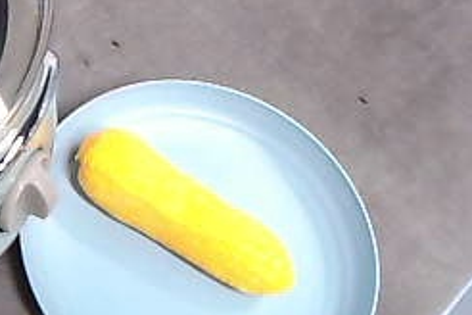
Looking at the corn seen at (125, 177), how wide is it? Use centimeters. approximately 4.0 centimeters
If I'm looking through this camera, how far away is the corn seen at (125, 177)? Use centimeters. approximately 45.6 centimeters
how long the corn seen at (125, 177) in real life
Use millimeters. approximately 134 millimeters
